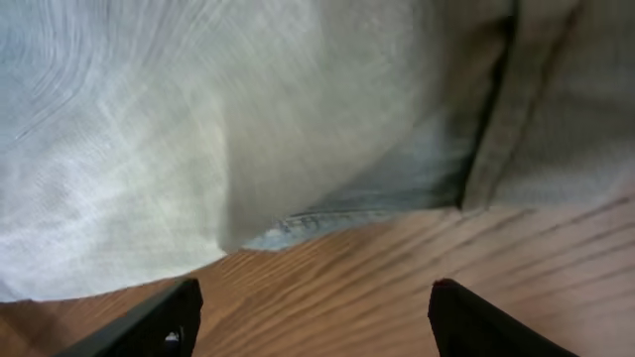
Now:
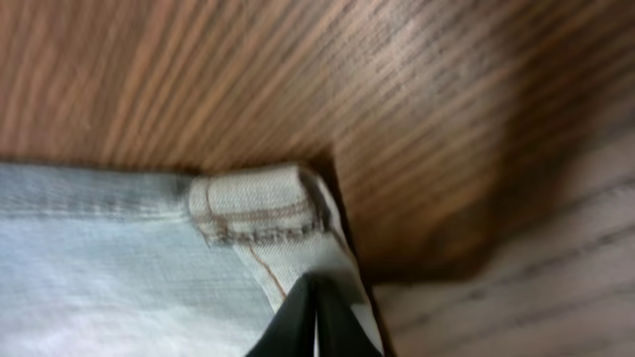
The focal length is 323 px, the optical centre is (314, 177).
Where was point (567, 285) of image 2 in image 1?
[519, 234]
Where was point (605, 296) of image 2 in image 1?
[538, 238]
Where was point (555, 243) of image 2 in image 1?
[513, 212]
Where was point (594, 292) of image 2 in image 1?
[533, 236]
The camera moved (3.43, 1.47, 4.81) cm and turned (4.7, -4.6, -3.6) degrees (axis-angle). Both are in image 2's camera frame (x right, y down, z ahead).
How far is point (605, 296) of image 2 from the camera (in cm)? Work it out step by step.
Match in image 1: (538, 238)
Lens distortion: small
Without the rotation = (538, 238) rotated by (-4.7, 4.6, 3.6) degrees = (579, 287)
Shift in x = 579 - 605 = -26 px
Pixels from centre = 579 - 314 = 265 px
Depth = (focal length * move right - pixels from centre * move ahead) / shift = (323 * 3.43 - 265 * 4.81) / (-26) = (1107.89 - 1274.65) / (-26) = -166.76 / (-26) = 6.4 cm
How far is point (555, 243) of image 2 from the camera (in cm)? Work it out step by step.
Match in image 1: (513, 212)
Lens distortion: small
Without the rotation = (513, 212) rotated by (-4.7, 4.6, 3.6) degrees = (550, 256)
Shift in y = 256 - 243 = 13 px
Pixels from centre = 256 - 177 = 79 px
Depth = (focal length * move down - pixels from centre * move ahead) / shift = (323 * 1.47 - 79 * 4.81) / 13 = (474.81 - 379.99) / 13 = 94.82 / 13 = 7.3 cm
